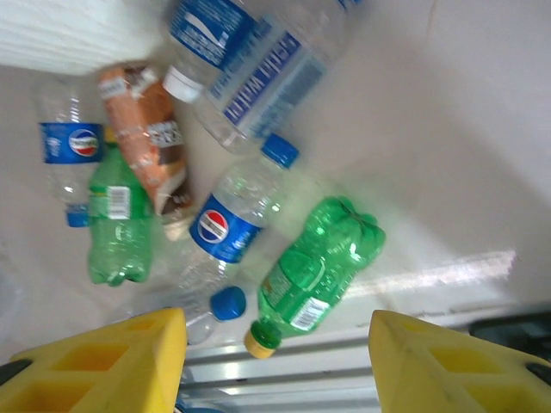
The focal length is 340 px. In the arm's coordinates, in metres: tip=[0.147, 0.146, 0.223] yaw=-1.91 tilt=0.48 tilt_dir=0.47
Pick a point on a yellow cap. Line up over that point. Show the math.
Yellow cap: at (262, 339)
Where the gripper would land: (359, 222)
Gap right in the image ≈ -0.080 m
Gap up in the image ≈ -0.111 m
Image right, in the arm's axes = (cos(yaw), sin(yaw)) = (cos(-1.91), sin(-1.91)) = (-0.333, -0.943)
Image up, in the arm's axes = (-sin(yaw), cos(yaw)) = (0.943, -0.333)
Move = gap right × image right + gap up × image up = -0.080 × (-0.333, -0.943) + (-0.111) × (0.943, -0.333) = (-0.078, 0.112) m
New position = tip + move = (0.147, 0.146) + (-0.078, 0.112) = (0.069, 0.258) m
Length of the move = √((-0.078)² + 0.112²) = 0.136 m
Already lined up (within 0.02 m)? 0.136 ≥ 0.02, so no
